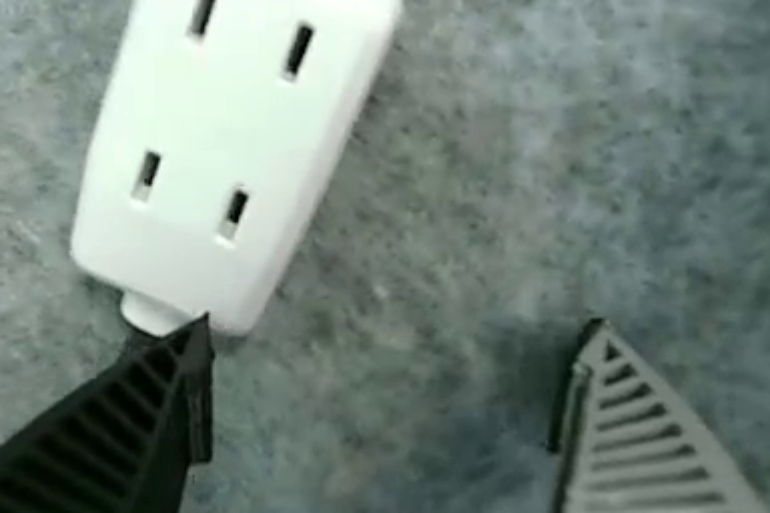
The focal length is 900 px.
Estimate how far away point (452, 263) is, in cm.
12.3
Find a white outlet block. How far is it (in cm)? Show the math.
Location: (233, 129)
Edges: (107, 89), (327, 180)
Span in the image = √((327 − 107)² + (180 − 89)²) = 238 px
Physical span ≈ 3.0 cm
Distance from the camera = focal length × physical span / span in the image = 900 × 3.0 / 238 = 11.3 cm
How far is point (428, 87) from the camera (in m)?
0.119
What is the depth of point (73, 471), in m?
0.099
